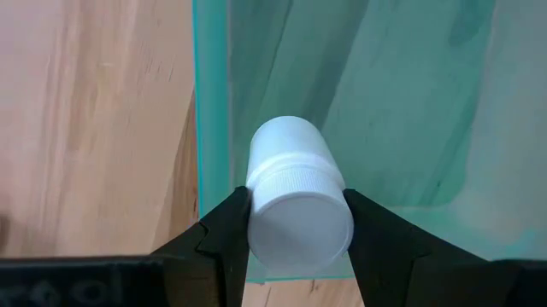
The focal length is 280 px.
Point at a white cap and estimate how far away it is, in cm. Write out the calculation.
Pixel: (301, 220)
Endpoints: (252, 196), (342, 194)
Size in pixels = sqrt((342 - 252)**2 + (196 - 194)**2) = 90 px
Actual size ~ 3.0 cm
Distance from the camera = focal length * actual size / size in pixels = 280 * 3.0 / 90 = 9.3 cm
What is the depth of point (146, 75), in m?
0.18
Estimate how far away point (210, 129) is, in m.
0.19
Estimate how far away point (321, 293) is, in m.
0.22
